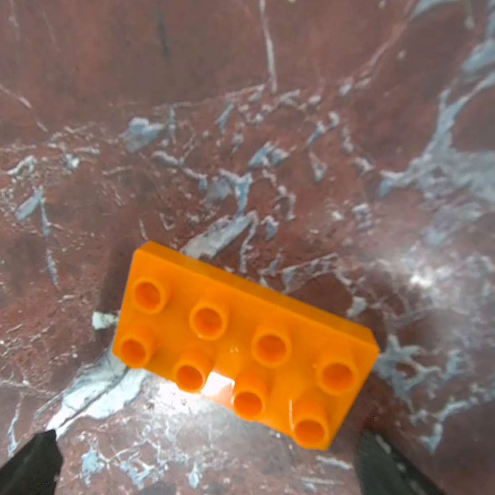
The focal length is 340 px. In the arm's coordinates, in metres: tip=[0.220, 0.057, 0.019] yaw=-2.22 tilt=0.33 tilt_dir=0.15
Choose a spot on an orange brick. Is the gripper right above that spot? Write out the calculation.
Orange brick: pixel (245, 346)
Spot straight below the gripper: (217, 418)
Error right in the image ≈ 0.010 m
Error up in the image ≈ 0.030 m
Image right, in the arm's axes = (cos(yaw), sin(yaw)) = (cos(-2.22), sin(-2.22)) = (-0.605, -0.797)
Image up, in the arm's axes = (-sin(yaw), cos(yaw)) = (0.797, -0.605)
Move = error right · image right + error up · image up = 0.010 · (-0.605, -0.797) + 0.030 · (0.797, -0.605) = (0.018, -0.026) m
Target = tip + move = (0.220, 0.057) + (0.018, -0.026) = (0.238, 0.031) m
Distance to move = √(0.018² + (-0.026)²) = 0.032 m
Lined up (within 0.02 m)? 0.032 ≥ 0.02, so no
